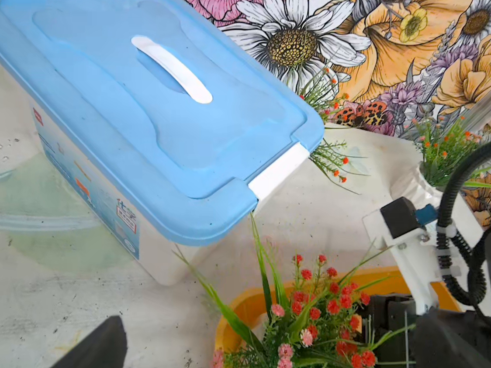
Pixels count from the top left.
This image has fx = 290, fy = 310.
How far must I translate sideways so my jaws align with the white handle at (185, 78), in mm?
left 94 mm
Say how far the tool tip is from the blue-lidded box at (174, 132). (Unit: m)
0.208 m
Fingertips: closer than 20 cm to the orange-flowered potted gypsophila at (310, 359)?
yep
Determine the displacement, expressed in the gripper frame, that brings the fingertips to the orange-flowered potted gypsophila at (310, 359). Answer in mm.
right 27 mm, down 132 mm, forward 73 mm
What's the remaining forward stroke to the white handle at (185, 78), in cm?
25.8 cm
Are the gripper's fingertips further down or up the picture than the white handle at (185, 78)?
down
